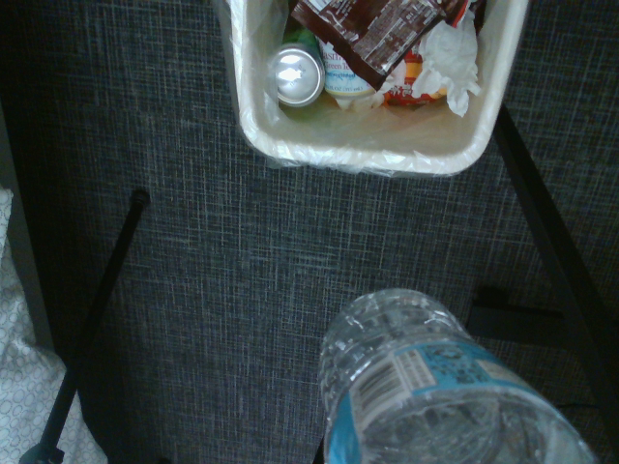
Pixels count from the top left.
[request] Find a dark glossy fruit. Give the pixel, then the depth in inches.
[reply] I don't see any dark glossy fruit in this image.
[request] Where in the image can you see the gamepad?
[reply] This photo doesn't show any gamepad.
[request] How far away from the viewer does the can at pixel (298, 75) sit? Answer in a sentence.
[reply] The can at pixel (298, 75) sits 20.5 in from the camera.
[request] brown wrapper visible? (yes/no)
[reply] Yes
[request] What's the distance from my viewpoint to the spot at pixel (170, 359)? Answer in a sentence.
[reply] In this image, the depth of the spot at pixel (170, 359) is roughly 45.8 in.
[request] The dark carpet at pixel (213, 241) — depth? Answer in a sentence.
[reply] The distance between the lens and the dark carpet at pixel (213, 241) is 40.0 in.
